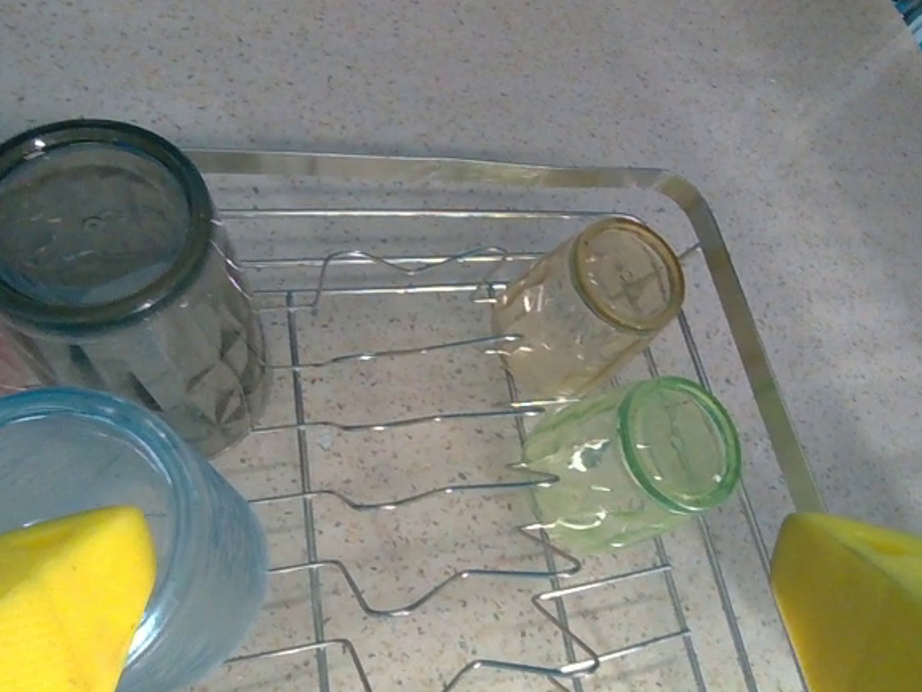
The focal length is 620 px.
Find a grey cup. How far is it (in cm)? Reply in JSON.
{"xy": [91, 254], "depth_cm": 15.4}
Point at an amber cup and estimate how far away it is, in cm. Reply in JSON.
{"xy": [603, 302], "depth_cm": 26.3}
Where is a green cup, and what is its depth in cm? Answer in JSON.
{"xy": [651, 454], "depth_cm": 24.1}
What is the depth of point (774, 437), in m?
0.260
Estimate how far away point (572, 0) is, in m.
0.515
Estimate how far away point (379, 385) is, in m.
0.332
